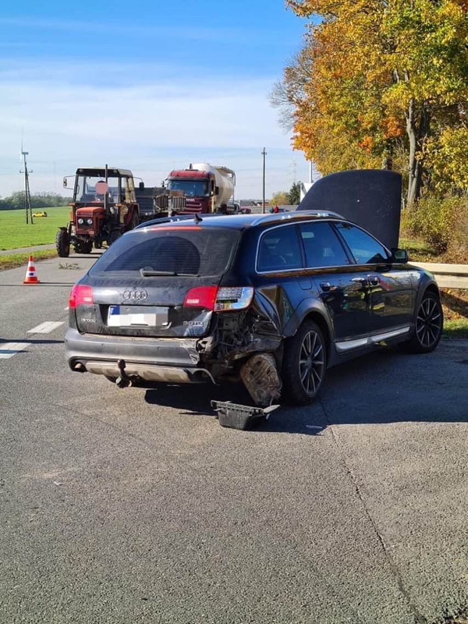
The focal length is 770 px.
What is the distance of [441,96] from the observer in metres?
22.9

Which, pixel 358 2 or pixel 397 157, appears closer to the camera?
pixel 358 2

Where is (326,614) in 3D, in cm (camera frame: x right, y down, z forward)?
(39, 127, 325)

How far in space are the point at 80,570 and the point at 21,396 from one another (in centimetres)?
368

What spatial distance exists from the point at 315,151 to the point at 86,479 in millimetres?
46230

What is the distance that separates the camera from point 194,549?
3904mm

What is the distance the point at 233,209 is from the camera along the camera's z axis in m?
53.4

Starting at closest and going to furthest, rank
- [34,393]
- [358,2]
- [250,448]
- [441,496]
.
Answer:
[441,496], [250,448], [34,393], [358,2]

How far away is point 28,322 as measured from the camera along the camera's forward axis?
38.3 ft

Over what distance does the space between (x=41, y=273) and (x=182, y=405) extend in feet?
48.6

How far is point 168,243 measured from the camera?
664cm

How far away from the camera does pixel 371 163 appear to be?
40.3 metres

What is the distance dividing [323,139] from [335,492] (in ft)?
138

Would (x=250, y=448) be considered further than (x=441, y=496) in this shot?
Yes

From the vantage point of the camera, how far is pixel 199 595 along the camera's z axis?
134 inches

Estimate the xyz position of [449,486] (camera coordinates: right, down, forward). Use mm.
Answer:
(1329, 1082, 4773)

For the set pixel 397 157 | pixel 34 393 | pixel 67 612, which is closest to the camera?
pixel 67 612

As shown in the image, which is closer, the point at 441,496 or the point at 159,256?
the point at 441,496

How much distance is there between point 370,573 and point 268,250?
354 centimetres

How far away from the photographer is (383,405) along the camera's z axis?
6762 millimetres

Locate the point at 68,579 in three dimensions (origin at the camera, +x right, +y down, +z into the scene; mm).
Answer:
(-766, 1236, 3572)

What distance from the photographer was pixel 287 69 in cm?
4625

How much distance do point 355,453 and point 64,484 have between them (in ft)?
6.60
